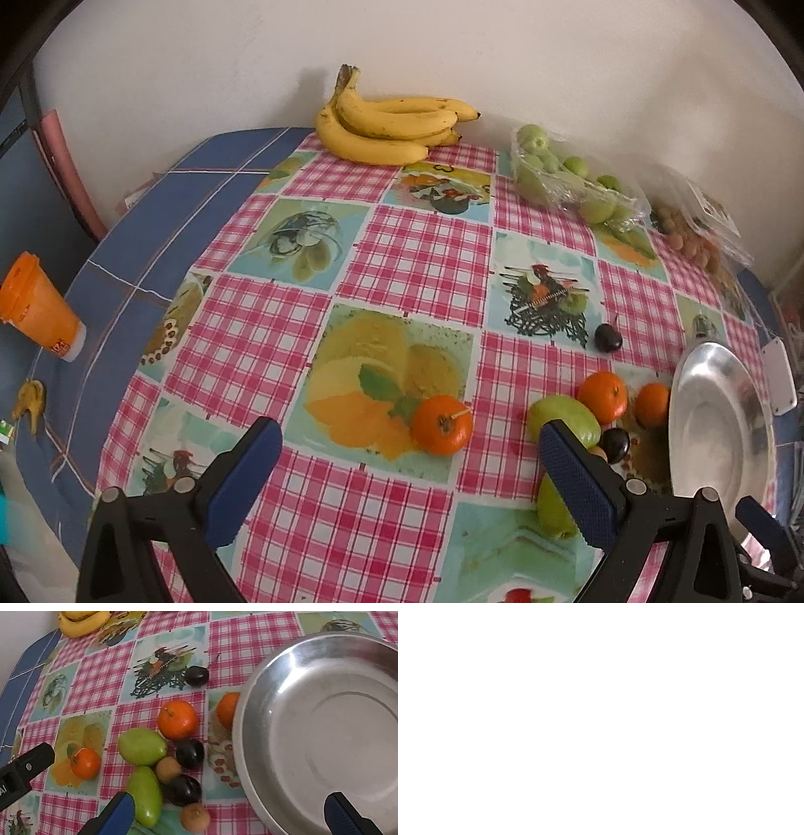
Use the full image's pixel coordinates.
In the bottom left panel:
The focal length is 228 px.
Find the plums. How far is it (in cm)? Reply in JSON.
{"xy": [185, 789], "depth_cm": 18.4}
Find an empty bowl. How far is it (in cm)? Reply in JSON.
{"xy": [359, 746], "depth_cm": 19.3}
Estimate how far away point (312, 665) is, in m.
0.231
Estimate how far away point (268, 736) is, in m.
0.212
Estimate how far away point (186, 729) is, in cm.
21.3
